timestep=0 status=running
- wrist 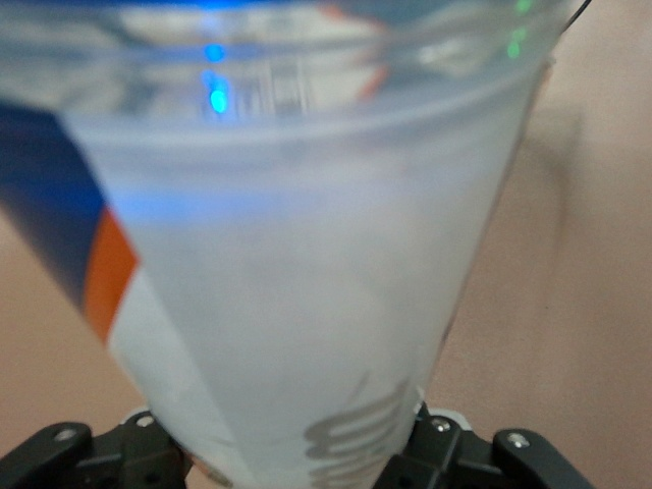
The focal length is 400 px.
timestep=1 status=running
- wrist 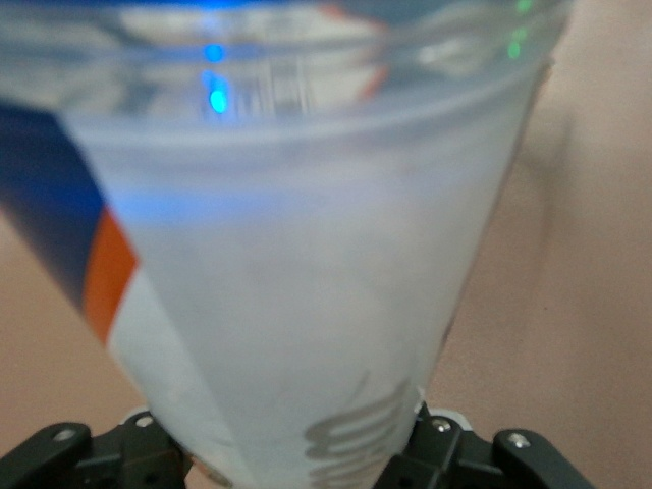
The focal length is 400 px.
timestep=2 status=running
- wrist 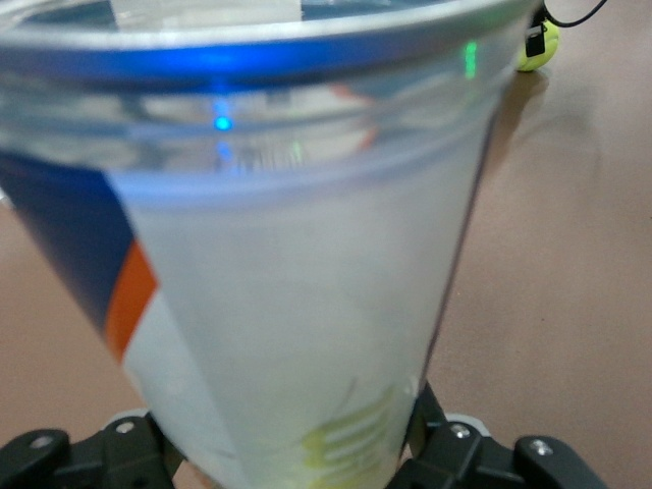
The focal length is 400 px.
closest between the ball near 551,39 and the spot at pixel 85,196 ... The spot at pixel 85,196.
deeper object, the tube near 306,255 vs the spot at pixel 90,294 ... The spot at pixel 90,294.
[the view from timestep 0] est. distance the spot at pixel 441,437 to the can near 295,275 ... 7.6 centimetres.
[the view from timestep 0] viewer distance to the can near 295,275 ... 15.3 centimetres.
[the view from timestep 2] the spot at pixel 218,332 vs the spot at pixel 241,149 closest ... The spot at pixel 218,332.
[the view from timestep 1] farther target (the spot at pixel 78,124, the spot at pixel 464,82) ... The spot at pixel 464,82.
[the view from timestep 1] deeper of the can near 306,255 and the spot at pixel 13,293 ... The spot at pixel 13,293.
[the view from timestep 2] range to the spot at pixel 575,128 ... 43.4 centimetres.
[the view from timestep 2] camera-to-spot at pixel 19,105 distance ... 17.5 centimetres.
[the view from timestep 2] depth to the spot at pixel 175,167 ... 15.9 centimetres.
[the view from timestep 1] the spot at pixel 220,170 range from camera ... 18.0 centimetres.
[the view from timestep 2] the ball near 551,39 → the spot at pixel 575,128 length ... 18.8 centimetres.
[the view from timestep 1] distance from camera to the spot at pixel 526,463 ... 9.5 centimetres.
